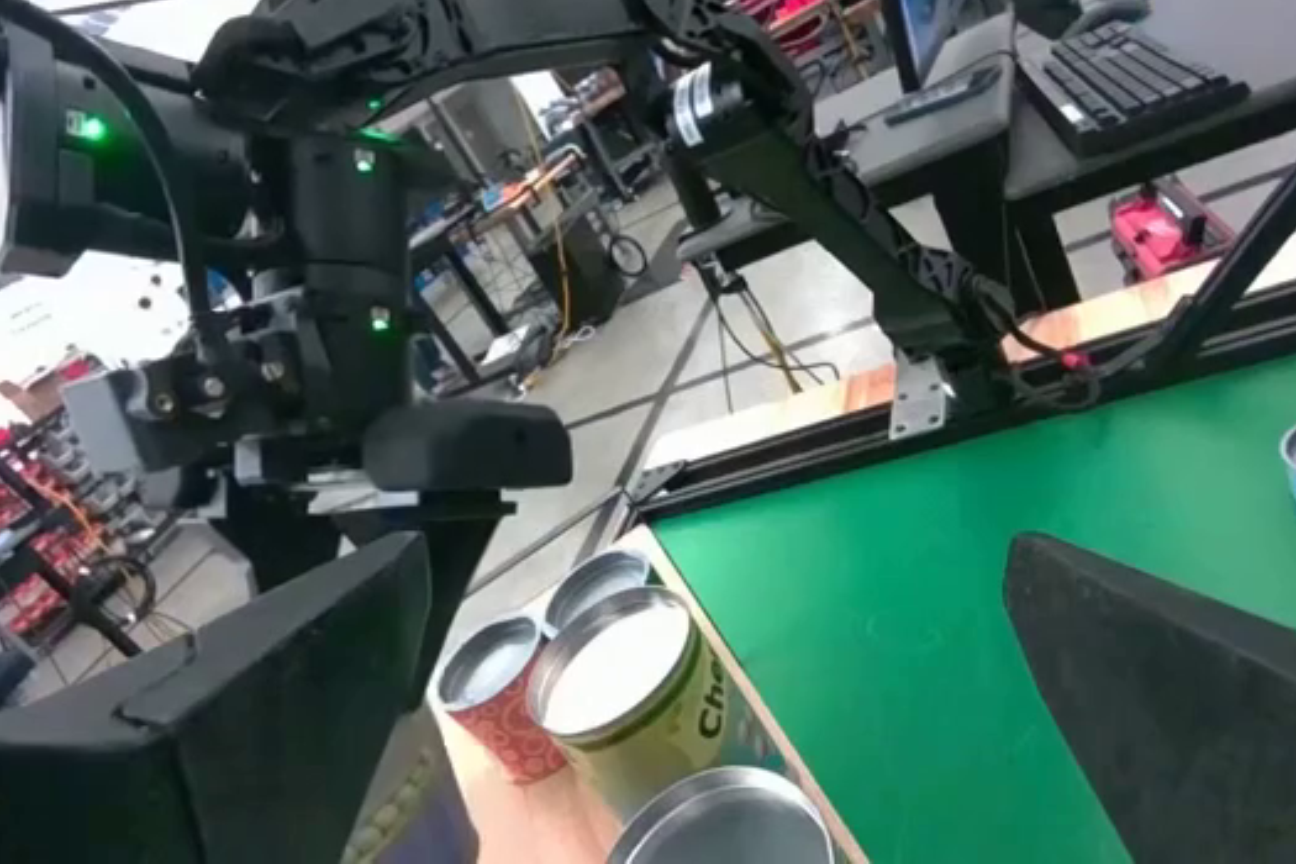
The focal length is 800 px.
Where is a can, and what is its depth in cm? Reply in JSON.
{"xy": [633, 699], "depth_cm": 25.9}
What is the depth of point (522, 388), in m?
4.62
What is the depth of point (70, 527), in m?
3.23
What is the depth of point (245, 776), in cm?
6.7
